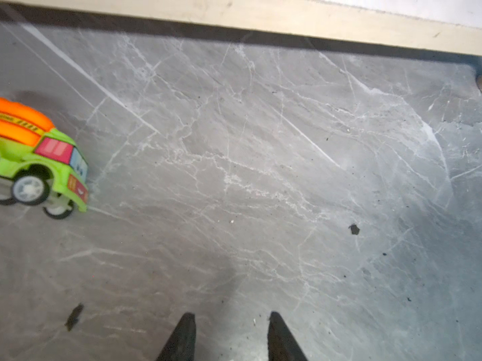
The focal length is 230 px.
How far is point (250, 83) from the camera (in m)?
0.156
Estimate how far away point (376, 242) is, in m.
0.159
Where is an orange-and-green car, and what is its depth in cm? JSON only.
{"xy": [5, 141], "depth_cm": 8.7}
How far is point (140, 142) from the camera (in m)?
0.126
